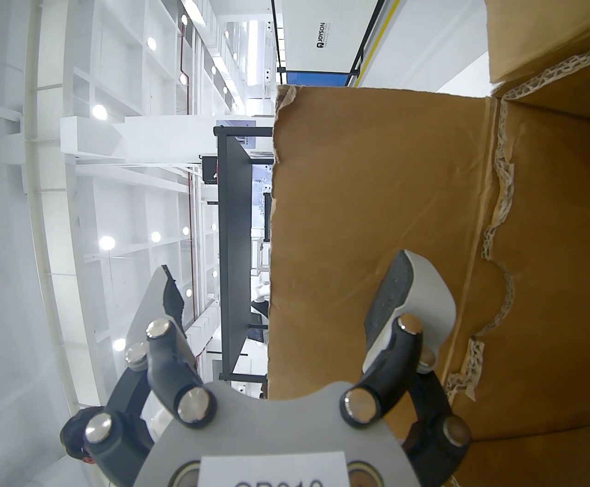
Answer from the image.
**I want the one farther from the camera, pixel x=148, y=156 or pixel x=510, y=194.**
pixel x=148, y=156

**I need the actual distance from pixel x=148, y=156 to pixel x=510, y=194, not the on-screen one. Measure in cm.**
444.1

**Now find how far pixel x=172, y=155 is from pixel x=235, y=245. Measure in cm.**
365.5

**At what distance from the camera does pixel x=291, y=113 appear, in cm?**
12.1

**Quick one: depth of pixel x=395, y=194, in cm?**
12.5

